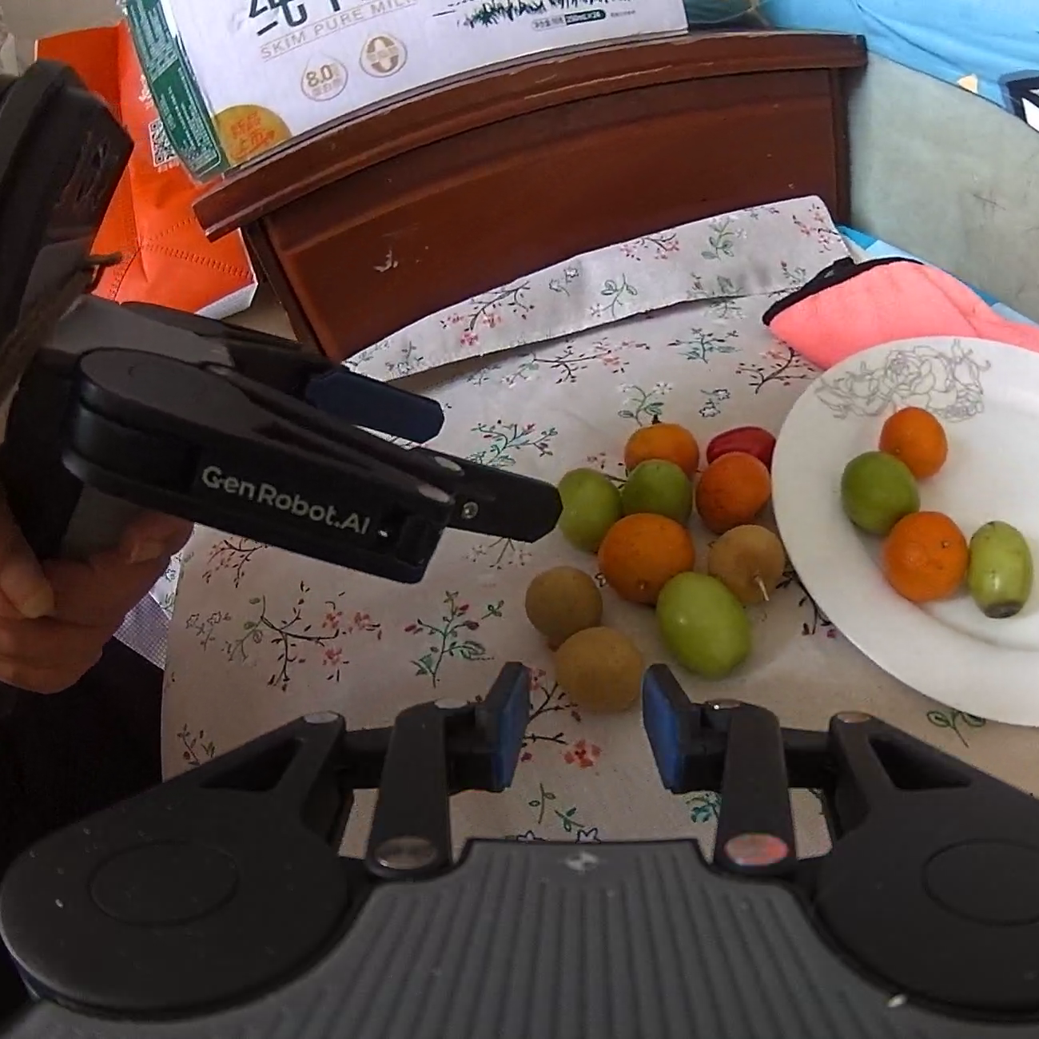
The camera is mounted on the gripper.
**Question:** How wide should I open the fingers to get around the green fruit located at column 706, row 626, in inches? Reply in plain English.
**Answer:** The breadth of the green fruit located at column 706, row 626 is about 1.4 in.

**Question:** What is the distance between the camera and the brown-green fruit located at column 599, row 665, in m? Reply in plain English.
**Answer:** From the lens, the brown-green fruit located at column 599, row 665 is about 0.183 m away.

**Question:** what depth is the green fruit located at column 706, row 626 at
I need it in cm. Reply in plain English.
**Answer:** The estimated depth of the green fruit located at column 706, row 626 from the camera is 18.3 cm.

